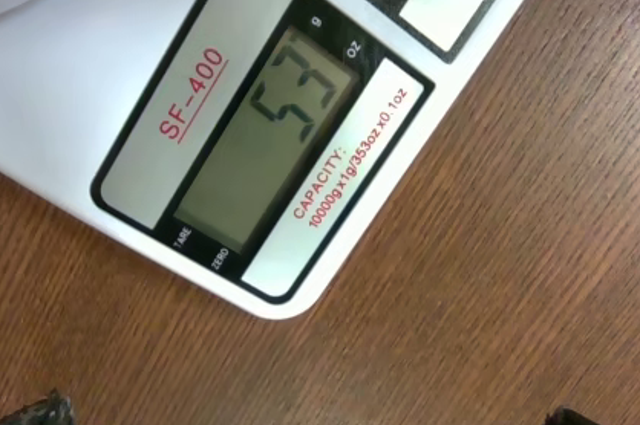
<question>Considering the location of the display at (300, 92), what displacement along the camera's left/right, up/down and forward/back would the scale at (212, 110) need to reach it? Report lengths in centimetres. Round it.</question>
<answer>right 2 centimetres, up 0 centimetres, forward 0 centimetres</answer>
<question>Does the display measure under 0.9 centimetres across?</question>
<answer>no</answer>
